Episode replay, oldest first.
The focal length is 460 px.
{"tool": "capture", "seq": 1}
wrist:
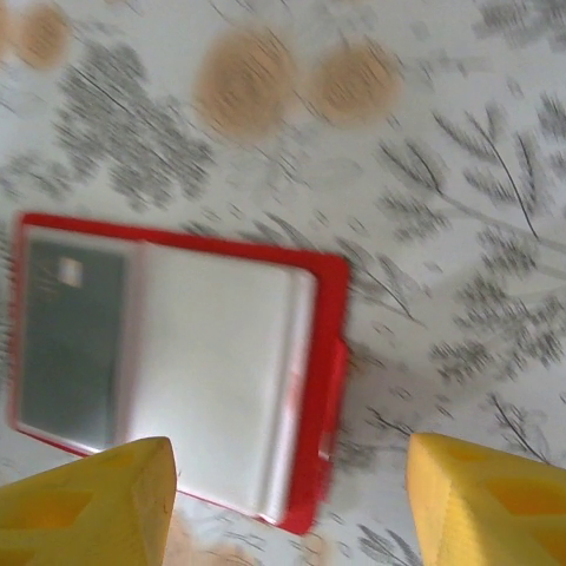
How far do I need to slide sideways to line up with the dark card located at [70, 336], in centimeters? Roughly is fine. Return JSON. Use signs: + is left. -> {"left_cm": 10}
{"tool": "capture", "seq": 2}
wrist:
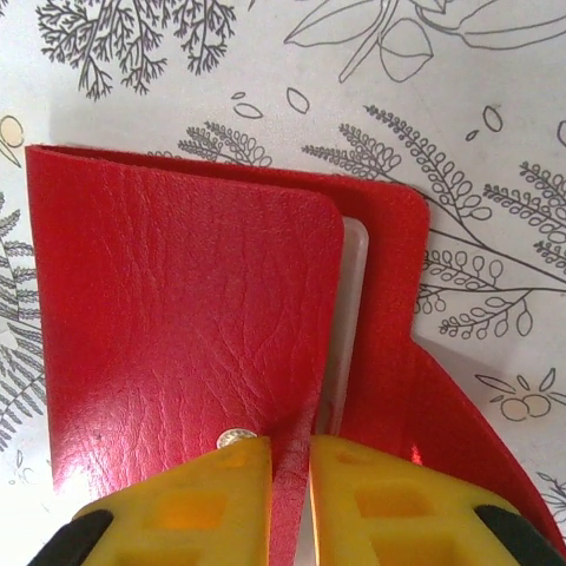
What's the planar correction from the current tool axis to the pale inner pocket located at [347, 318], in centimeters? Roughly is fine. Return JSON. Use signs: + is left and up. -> {"left_cm": -1, "up_cm": 3}
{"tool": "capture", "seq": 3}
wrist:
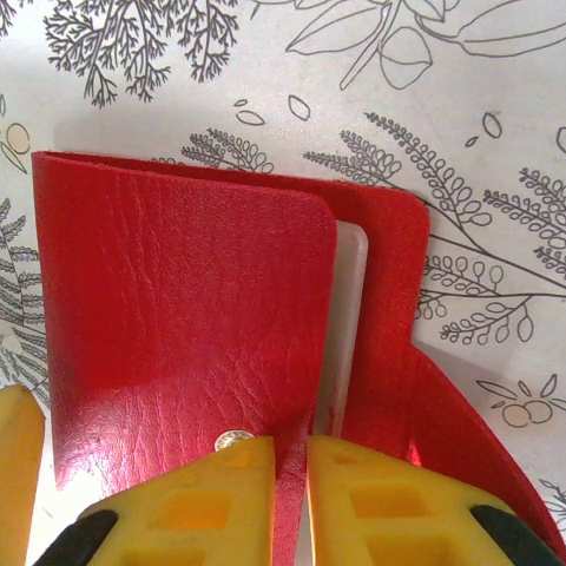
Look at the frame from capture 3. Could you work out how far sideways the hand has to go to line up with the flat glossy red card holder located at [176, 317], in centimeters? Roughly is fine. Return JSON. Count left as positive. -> {"left_cm": 2}
